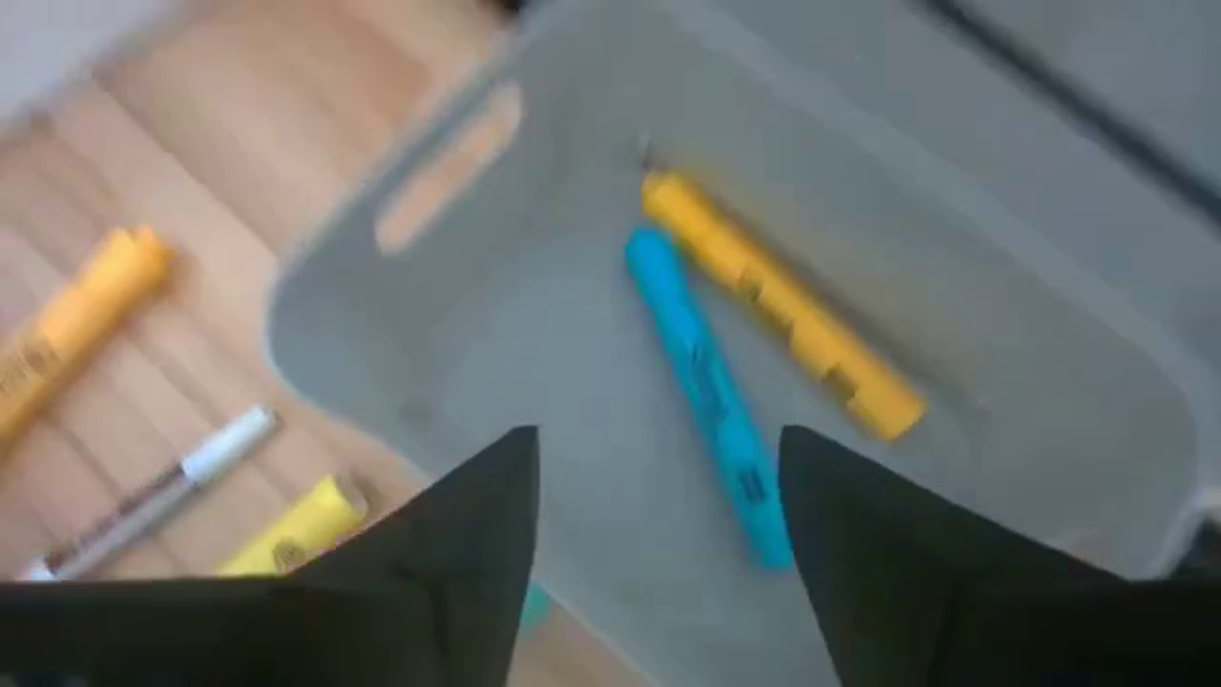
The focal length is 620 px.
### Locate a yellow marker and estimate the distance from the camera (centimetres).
(781, 329), 21.6cm

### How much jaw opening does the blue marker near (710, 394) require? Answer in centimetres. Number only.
1.7

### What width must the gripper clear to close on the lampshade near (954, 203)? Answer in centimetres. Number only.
not visible

